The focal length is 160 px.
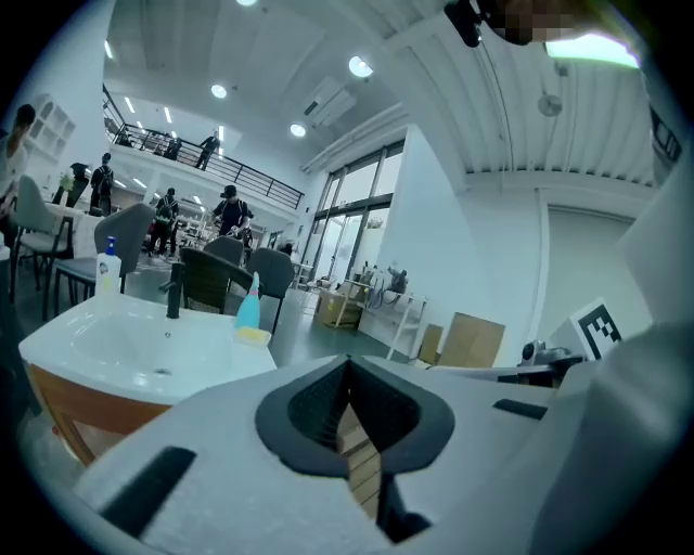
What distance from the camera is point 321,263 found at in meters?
4.63

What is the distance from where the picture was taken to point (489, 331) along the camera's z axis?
138.1 cm

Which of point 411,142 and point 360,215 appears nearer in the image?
point 411,142

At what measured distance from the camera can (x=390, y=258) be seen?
2.61 metres

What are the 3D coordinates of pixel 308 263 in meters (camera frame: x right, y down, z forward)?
(-1.179, -0.268, 5.081)

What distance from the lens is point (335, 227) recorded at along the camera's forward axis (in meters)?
4.55

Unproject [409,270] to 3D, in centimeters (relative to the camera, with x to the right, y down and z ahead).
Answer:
(94.1, -2.8, 232.1)

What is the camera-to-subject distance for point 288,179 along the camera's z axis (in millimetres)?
5712

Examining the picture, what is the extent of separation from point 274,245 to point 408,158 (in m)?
4.90

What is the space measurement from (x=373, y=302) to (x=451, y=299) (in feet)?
3.26

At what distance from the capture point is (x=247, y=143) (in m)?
4.52

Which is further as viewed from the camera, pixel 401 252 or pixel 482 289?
pixel 401 252

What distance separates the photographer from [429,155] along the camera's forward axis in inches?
94.15

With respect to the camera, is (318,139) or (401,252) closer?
(401,252)

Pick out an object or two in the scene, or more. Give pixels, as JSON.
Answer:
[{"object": "basin", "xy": [119, 343]}]

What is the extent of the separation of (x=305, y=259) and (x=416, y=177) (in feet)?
13.16

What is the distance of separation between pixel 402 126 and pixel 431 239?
3.13 meters

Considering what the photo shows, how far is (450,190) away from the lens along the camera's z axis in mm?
2036
